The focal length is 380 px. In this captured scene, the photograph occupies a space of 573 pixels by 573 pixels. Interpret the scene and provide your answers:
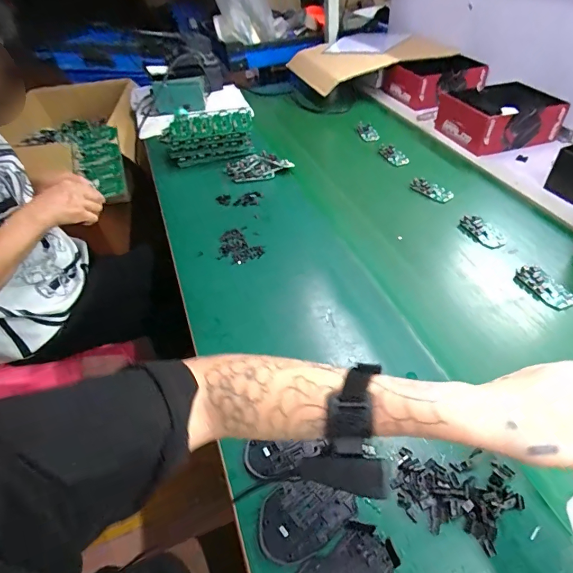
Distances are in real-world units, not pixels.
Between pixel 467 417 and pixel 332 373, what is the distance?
10.3 centimetres

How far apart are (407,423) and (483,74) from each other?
4.038ft

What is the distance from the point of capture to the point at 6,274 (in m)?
0.707

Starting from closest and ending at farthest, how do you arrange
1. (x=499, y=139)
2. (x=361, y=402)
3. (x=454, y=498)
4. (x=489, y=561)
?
1. (x=361, y=402)
2. (x=489, y=561)
3. (x=454, y=498)
4. (x=499, y=139)

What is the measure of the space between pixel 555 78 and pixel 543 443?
1.463 meters

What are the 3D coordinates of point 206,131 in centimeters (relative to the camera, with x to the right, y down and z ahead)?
(-18.6, -36.4, 94.0)

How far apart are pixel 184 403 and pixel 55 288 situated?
71.2cm

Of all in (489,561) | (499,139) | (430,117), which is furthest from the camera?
(430,117)

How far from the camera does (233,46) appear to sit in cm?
145.4

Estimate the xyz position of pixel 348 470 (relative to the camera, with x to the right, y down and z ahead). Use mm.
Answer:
(49, 143, 283)

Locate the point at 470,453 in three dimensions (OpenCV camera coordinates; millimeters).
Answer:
(204, 185, 398)

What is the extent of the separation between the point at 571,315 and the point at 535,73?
3.662 ft

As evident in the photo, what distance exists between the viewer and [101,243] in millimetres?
1346

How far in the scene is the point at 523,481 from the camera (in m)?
0.371

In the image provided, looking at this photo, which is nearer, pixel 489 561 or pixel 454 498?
pixel 489 561

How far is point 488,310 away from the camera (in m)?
0.569

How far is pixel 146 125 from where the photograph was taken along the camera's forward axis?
1194 millimetres

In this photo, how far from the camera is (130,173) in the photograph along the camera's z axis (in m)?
1.237

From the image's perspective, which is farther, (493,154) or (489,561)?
(493,154)

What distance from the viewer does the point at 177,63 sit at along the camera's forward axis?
1167 mm

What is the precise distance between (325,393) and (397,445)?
0.193 m

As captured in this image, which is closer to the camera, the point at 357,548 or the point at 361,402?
the point at 361,402

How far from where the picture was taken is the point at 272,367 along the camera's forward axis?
0.300 m
